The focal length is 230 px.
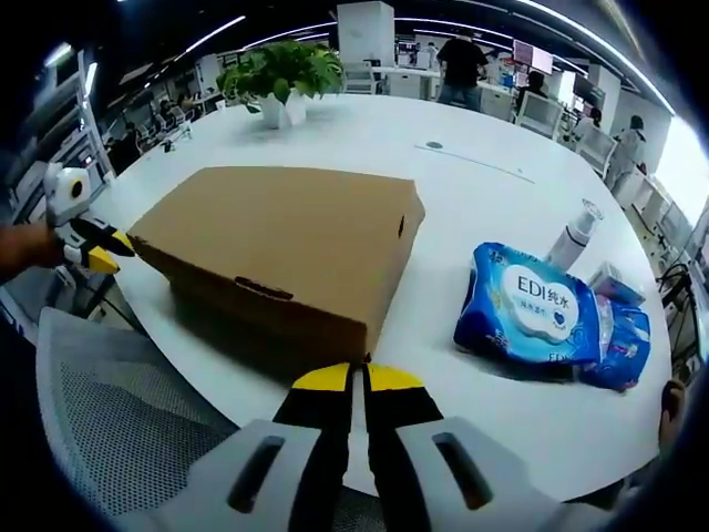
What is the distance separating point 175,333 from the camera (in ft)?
0.69

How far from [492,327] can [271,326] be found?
17.0cm

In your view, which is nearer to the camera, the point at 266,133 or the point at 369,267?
the point at 369,267

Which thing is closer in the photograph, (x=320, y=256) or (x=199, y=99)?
(x=320, y=256)

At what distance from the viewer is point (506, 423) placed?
139 millimetres

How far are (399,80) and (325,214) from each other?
10.612ft

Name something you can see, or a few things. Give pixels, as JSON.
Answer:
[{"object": "small spray bottle", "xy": [574, 235]}]

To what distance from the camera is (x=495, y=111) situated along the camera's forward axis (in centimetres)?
201.5

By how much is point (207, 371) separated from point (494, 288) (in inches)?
11.55

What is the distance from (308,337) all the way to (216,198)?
0.16 meters

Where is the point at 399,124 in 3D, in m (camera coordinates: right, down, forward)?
(0.126, -0.395, 0.580)

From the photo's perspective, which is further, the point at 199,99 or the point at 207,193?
the point at 199,99

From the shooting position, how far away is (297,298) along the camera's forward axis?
0.12 m

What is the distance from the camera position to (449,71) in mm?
1806

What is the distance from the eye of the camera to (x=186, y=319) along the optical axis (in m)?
0.22

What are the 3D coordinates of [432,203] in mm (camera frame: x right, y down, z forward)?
(116, -88, 330)

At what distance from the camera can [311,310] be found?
114 mm

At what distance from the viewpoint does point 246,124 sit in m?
0.73
